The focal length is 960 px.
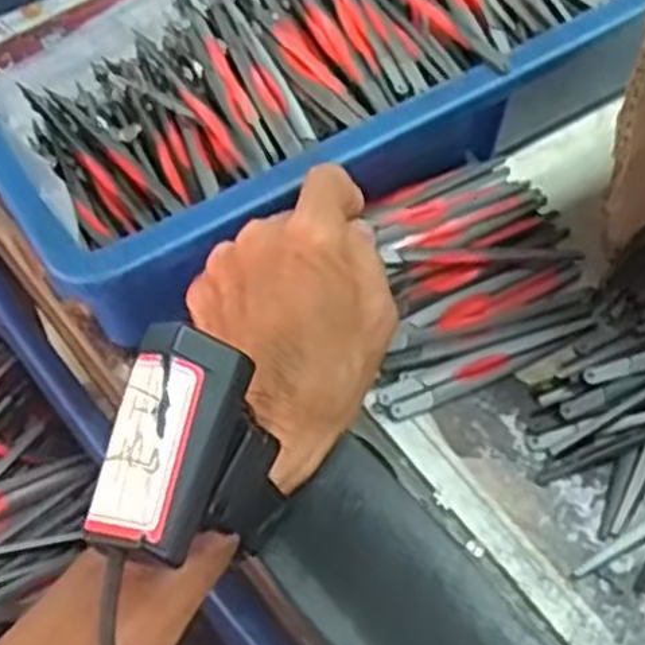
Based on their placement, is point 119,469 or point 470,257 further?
point 470,257

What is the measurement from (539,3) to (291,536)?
0.265m

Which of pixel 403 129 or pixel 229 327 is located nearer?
pixel 229 327

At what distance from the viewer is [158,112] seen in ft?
1.386

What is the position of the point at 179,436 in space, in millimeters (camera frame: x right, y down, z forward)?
(-42, 34, 281)

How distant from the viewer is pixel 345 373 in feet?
1.105

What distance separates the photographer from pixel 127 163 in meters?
0.410

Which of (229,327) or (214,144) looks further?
(214,144)

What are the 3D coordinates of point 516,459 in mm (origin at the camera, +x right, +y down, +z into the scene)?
(76, 54, 391)

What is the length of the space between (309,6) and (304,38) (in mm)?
15

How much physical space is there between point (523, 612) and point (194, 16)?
279 millimetres

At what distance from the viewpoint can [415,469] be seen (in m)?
0.383

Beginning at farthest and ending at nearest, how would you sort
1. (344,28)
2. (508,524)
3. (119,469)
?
(344,28) → (508,524) → (119,469)

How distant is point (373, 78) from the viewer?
41.3 centimetres

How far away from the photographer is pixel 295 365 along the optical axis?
33.0 cm

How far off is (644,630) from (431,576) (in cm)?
7.7

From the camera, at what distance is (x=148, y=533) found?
0.883 feet

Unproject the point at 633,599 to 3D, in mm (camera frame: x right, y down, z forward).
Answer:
(111, 99, 359)

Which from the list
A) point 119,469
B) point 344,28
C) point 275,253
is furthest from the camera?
point 344,28

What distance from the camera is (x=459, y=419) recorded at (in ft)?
1.303

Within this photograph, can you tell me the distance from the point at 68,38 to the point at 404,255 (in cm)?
25.3

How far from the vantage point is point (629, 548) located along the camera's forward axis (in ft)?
1.204

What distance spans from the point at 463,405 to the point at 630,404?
64 mm
